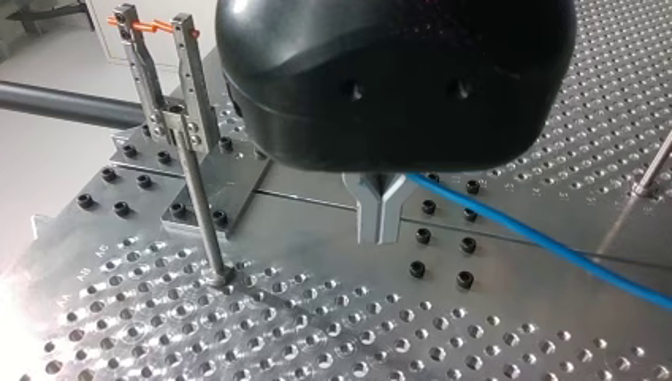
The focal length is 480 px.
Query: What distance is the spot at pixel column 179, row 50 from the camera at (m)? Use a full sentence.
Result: The camera is separated from the spot at pixel column 179, row 50 by 0.196 metres.
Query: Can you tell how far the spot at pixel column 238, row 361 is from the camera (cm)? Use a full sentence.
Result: Seen from the camera, the spot at pixel column 238, row 361 lies at a depth of 26.6 centimetres.
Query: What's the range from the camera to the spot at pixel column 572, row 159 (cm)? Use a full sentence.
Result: Relative to the camera, the spot at pixel column 572, row 159 sits at a depth of 39.8 centimetres.
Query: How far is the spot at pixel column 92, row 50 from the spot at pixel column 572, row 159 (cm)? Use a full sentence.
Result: A straight line from the spot at pixel column 92, row 50 to the spot at pixel column 572, row 159 would be 198.3 centimetres long.
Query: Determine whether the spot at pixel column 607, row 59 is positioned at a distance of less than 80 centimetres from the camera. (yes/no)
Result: Yes.
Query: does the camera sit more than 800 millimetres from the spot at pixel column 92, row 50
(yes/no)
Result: Yes.
